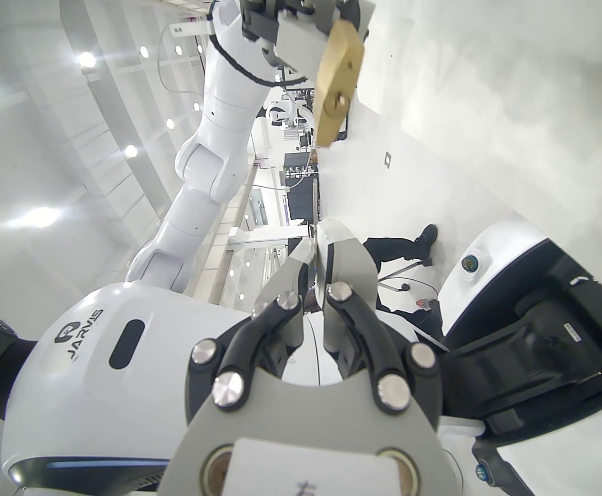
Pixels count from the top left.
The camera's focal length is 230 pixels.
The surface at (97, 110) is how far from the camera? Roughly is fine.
About 287 cm.
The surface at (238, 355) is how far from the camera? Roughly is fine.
About 7 cm.
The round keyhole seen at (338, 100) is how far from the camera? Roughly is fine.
About 11 cm.
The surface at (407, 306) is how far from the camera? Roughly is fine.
About 161 cm.
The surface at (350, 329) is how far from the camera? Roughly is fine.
About 8 cm.
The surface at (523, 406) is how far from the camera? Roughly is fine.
About 43 cm.
